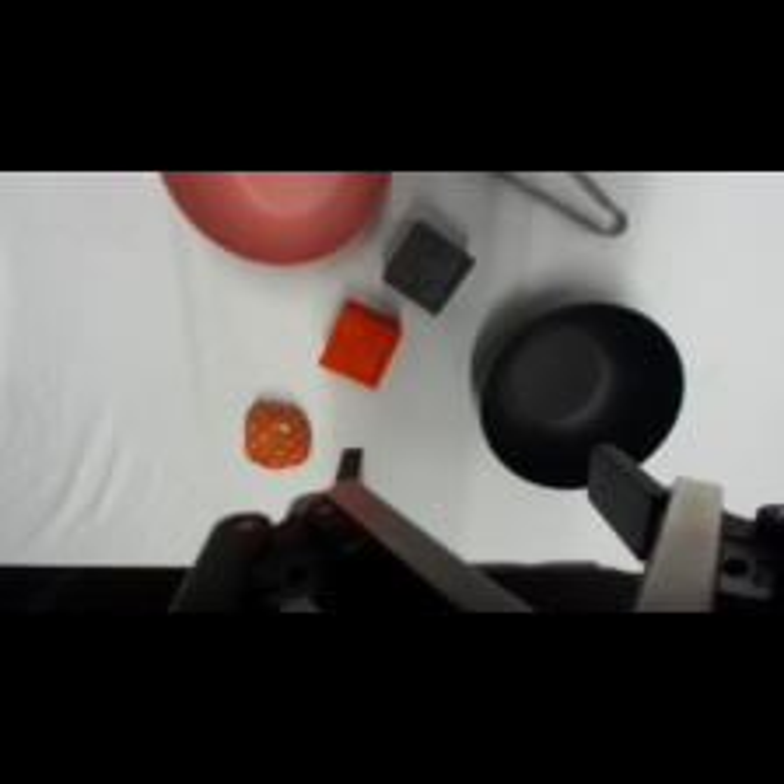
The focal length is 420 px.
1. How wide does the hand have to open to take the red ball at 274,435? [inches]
2.3 in
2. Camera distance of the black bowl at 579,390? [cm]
42.6 cm
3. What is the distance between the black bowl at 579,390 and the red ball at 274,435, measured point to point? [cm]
30.4 cm
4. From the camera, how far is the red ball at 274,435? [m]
0.403 m
